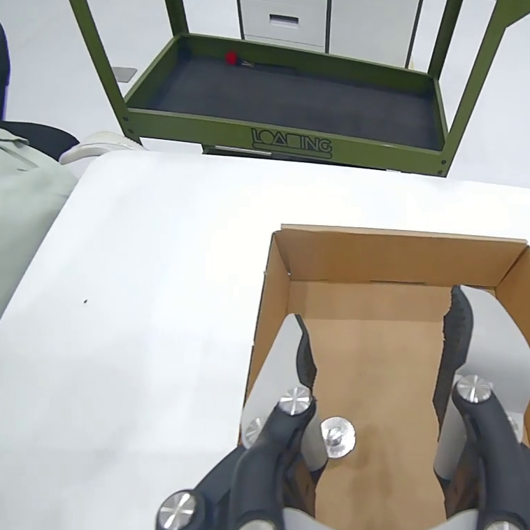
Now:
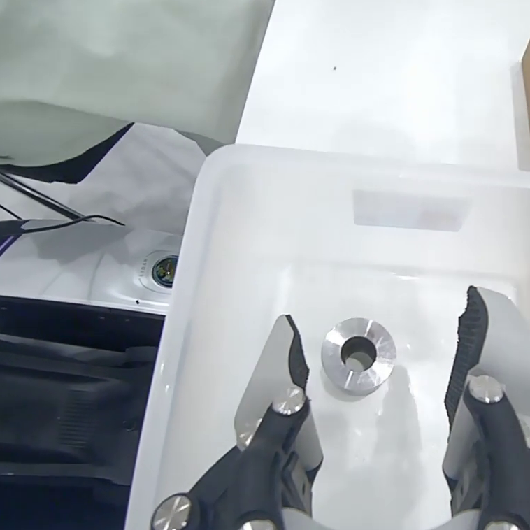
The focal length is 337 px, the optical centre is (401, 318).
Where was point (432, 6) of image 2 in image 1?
[210, 220]
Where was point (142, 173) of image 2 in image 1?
hidden
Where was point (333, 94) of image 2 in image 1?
[72, 336]
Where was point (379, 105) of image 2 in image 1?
[117, 344]
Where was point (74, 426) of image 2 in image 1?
out of view
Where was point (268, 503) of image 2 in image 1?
on the gripper
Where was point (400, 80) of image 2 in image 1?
[150, 311]
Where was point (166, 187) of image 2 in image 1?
hidden
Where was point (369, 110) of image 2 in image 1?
[105, 352]
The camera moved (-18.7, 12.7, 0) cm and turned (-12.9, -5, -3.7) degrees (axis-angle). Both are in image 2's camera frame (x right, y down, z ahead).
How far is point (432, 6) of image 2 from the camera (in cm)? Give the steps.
Match in image 1: (210, 220)
Lens distortion: too large to triangulate
Depth ≈ 31.7 cm
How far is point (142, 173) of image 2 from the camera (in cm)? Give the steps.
Match in image 1: hidden, so can't triangulate
Depth ≈ 87.3 cm
